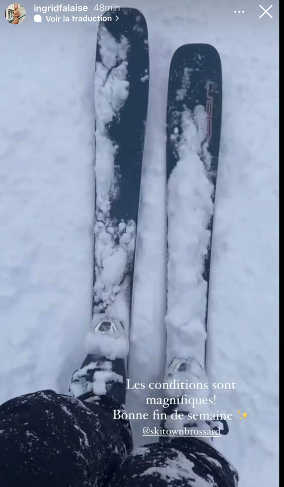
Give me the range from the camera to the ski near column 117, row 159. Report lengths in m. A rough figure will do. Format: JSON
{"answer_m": 1.3}
